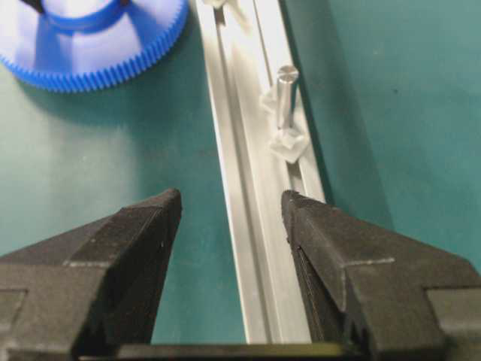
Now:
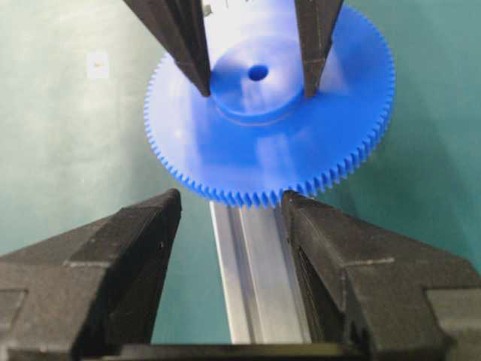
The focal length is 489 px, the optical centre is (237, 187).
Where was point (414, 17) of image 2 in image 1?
out of view
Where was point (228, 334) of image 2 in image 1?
[241, 332]
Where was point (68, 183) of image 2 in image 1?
[66, 162]
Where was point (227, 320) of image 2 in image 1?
[240, 316]
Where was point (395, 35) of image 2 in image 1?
out of view
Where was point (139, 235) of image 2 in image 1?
on the gripper
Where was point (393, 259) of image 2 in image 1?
on the gripper
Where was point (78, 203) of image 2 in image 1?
[78, 185]
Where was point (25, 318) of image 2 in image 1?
on the gripper
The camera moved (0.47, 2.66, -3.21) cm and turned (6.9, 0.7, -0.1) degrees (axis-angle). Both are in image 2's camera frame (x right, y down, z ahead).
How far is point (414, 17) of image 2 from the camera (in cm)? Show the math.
Match in image 1: out of view, so can't triangulate
Depth ≈ 44.9 cm
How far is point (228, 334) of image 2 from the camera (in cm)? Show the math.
Match in image 1: (241, 332)
Lens distortion: small
With the camera's turn undone = (241, 332) rotated by (-6.9, -0.7, 0.1) degrees = (235, 399)
Disparity in y = 399 − 334 = 65 px
Pixels from centre = 399 − 187 = 212 px
Depth = (focal length × move down − pixels from centre × move ahead) ÷ disparity = (489 × 2.66 − 212 × (-3.21)) ÷ 65 = (1300.74 − (-680.52)) ÷ 65 = 1981.26 ÷ 65 = 30.5 cm
